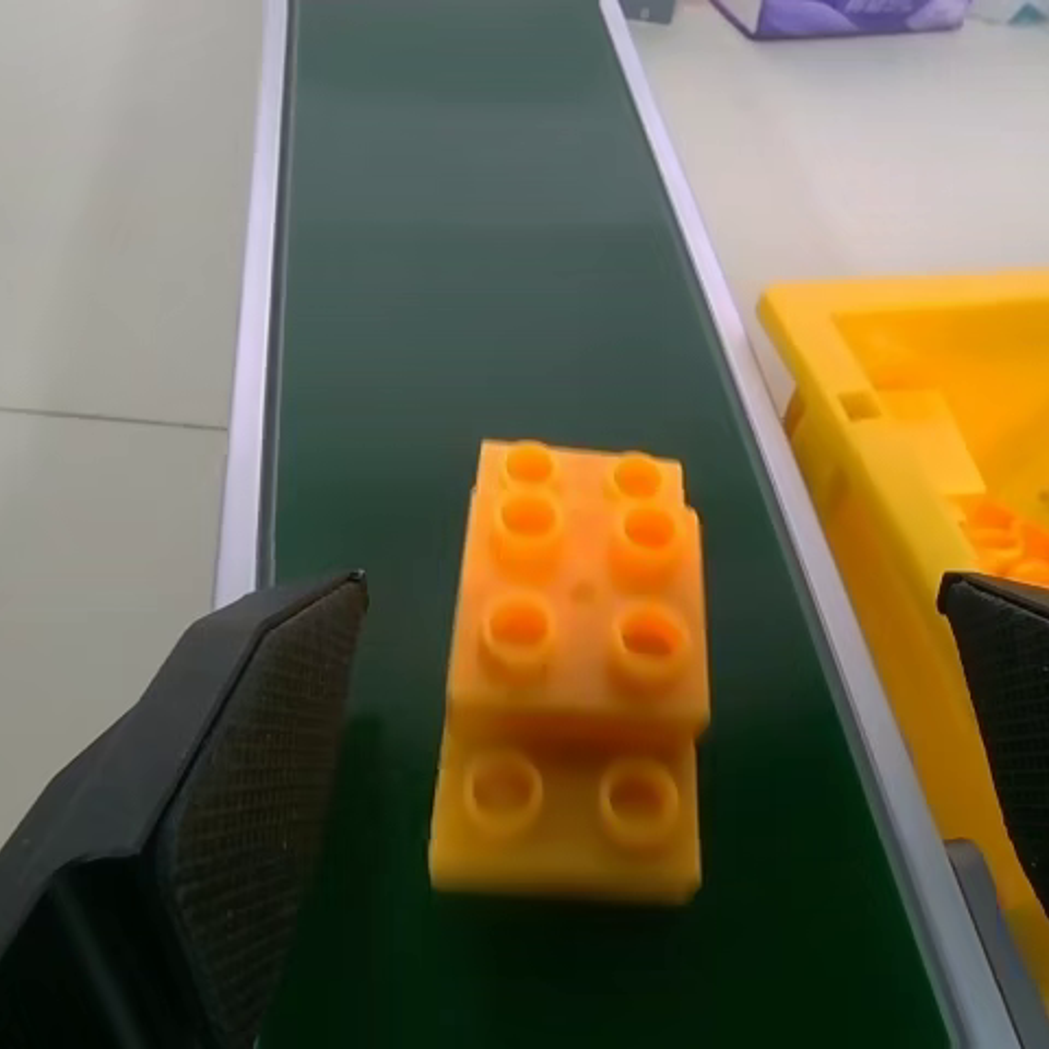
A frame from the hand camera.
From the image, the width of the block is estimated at 1.1 inches.
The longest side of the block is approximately 2.2 inches.
